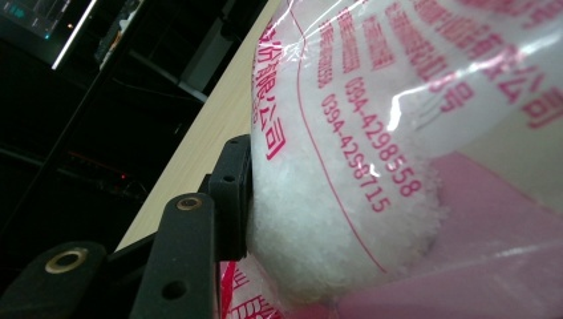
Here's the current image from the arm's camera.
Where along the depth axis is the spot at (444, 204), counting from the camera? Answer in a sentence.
It's roughly 2.4 inches from the lens.
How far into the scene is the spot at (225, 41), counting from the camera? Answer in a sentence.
I'd say 59.9 inches.
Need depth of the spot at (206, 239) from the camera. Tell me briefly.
Close to 2.4 inches.
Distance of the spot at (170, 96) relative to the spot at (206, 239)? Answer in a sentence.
I'd say 63.9 inches.
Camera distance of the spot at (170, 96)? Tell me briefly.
60.6 inches, roughly.
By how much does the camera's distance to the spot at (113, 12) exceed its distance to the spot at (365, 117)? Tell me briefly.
Approximately 53.9 inches.
